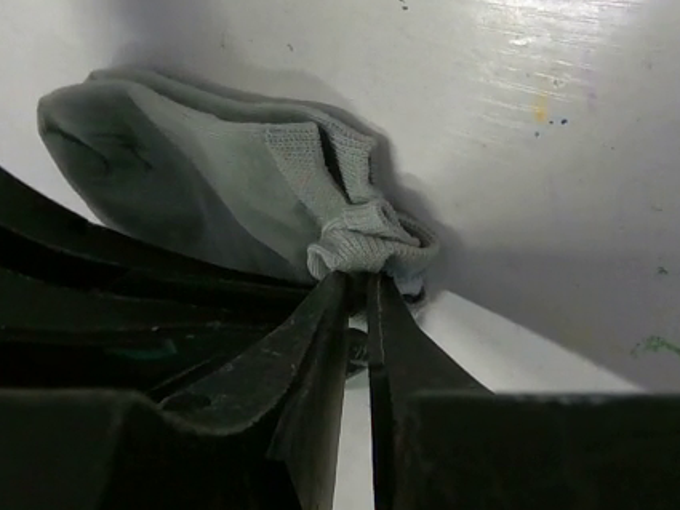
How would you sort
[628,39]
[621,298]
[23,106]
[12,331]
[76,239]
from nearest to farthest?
[628,39]
[621,298]
[12,331]
[76,239]
[23,106]

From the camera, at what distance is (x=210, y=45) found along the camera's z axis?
15.7cm

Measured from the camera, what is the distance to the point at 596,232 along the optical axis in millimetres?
110

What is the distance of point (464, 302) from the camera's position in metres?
0.148

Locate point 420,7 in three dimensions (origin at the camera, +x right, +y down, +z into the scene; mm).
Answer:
(14, -43, 107)

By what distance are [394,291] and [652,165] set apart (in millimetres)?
59

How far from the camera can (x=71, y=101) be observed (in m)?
0.179

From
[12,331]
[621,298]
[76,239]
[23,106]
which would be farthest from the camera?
[23,106]

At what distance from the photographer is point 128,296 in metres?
0.162

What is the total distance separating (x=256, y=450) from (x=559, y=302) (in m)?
0.078

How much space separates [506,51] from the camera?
10.0 cm

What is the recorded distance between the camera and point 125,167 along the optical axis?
0.196m

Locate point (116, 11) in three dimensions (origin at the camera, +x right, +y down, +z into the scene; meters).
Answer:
(-0.064, -0.070, 0.178)

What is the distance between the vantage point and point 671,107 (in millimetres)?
87

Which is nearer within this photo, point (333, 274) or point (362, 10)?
point (362, 10)

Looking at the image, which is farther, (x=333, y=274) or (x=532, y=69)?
(x=333, y=274)

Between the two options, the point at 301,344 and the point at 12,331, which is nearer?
the point at 301,344

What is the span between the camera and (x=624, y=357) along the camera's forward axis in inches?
4.85

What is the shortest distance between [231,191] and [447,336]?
0.223ft

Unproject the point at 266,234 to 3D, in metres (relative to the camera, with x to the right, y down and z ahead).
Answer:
(-0.020, -0.006, 0.170)

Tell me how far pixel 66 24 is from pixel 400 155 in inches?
5.38

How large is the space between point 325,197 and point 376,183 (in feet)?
0.042
